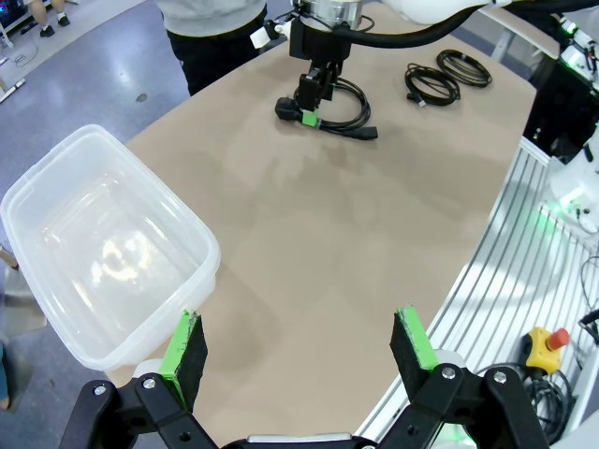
Measured from the camera, point (271, 301) is 18 in away.
The estimated distance from point (271, 301) to point (295, 45) is 15 in.
Out of point (322, 357) and point (275, 151), the one further from the camera is point (275, 151).
Of the two, point (504, 74) and point (80, 96), the one nearest the camera is point (504, 74).
The depth of point (295, 45) is 18 in.
Seen from the camera, point (45, 349) lies at a depth of 46 in.
The vector from point (45, 349) to point (504, 74) has a length of 81 in.
